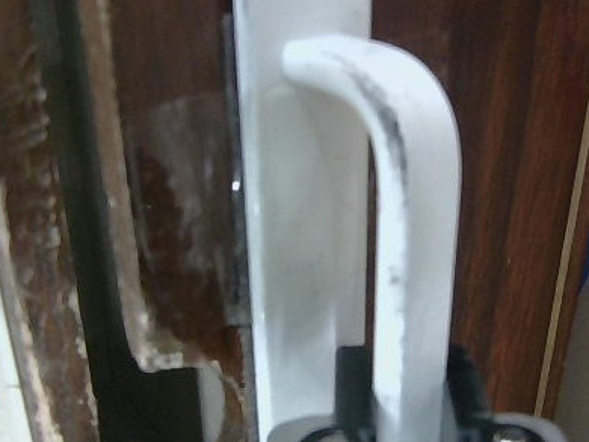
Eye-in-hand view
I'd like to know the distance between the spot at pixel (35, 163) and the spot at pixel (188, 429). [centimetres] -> 7.5 cm
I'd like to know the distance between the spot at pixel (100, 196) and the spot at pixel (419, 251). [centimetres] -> 6.4 cm
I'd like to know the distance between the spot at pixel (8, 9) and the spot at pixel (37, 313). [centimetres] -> 5.8 cm
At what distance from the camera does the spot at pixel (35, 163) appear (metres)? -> 0.134 m
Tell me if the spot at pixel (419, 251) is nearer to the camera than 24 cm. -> yes
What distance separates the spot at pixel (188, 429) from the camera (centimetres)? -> 17.2 cm
